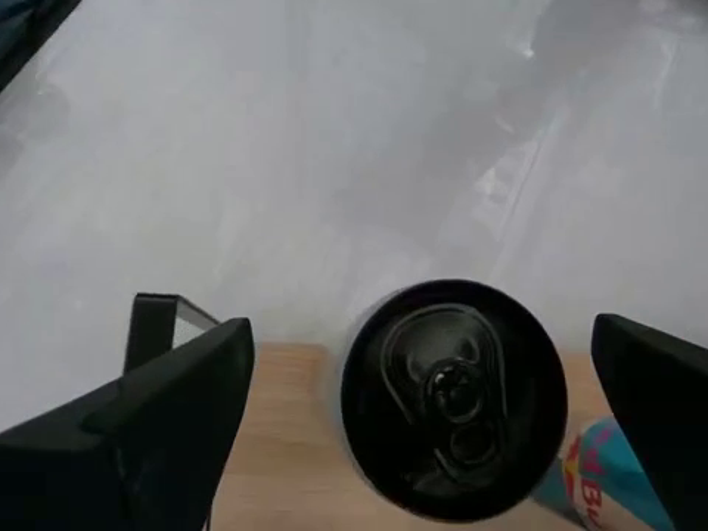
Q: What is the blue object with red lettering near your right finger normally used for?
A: Holding a drink.
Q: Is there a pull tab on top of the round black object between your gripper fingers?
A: Yes, it has a pull tab on top.
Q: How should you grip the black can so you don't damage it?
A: Gently around its sides, keeping it upright.
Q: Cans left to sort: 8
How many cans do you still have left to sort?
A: 8 cans.
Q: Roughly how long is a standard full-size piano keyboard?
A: A standard 88-key piano keyboard is a little over 1.2 metres long.
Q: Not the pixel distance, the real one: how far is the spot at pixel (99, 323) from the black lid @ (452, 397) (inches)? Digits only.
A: 9.8
